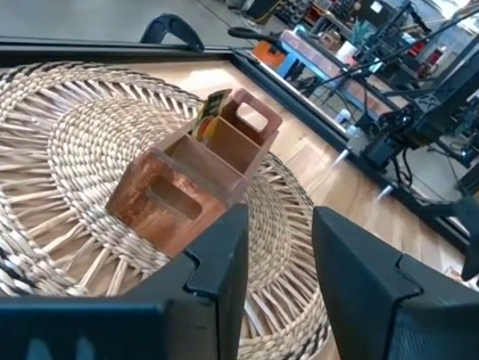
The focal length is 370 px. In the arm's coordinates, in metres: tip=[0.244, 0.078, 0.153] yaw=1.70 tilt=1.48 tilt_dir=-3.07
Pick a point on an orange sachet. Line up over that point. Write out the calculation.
Orange sachet: at (217, 106)
Where the gripper would land: below the picture
Offset right in the picture ≈ -0.013 m
Offset up in the picture ≈ 0.278 m
Picture right, in the arm's axes = (cos(yaw), sin(yaw)) = (cos(1.70), sin(1.70)) = (-0.129, 0.992)
Picture up, in the arm's axes = (-sin(yaw), cos(yaw)) = (-0.992, -0.129)
Move = offset right × picture right + offset up × picture up = -0.013 × (-0.129, 0.992) + 0.278 × (-0.992, -0.129) = (-0.274, -0.049) m
Target = tip + move = (0.244, 0.078) + (-0.274, -0.049) = (-0.030, 0.029) m
Length of the move = √((-0.274)² + (-0.049)²) = 0.278 m
Already lined up (within 0.02 m)? 0.278 ≥ 0.02, so no
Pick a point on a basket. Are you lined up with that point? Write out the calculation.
Basket: at (23, 157)
Where the gripper would land: below the picture
Offset right in the picture ≈ -0.126 m
Offset up in the picture ≈ 0.158 m
Picture right, in the arm's axes = (cos(yaw), sin(yaw)) = (cos(1.70), sin(1.70)) = (-0.129, 0.992)
Picture up, in the arm's axes = (-sin(yaw), cos(yaw)) = (-0.992, -0.129)
Move = offset right × picture right + offset up × picture up = -0.126 × (-0.129, 0.992) + 0.158 × (-0.992, -0.129) = (-0.140, -0.145) m
Target = tip + move = (0.244, 0.078) + (-0.140, -0.145) = (0.104, -0.067) m
Length of the move = √((-0.140)² + (-0.145)²) = 0.202 m
Lined up (within 0.02 m)? 0.202 ≥ 0.02, so no
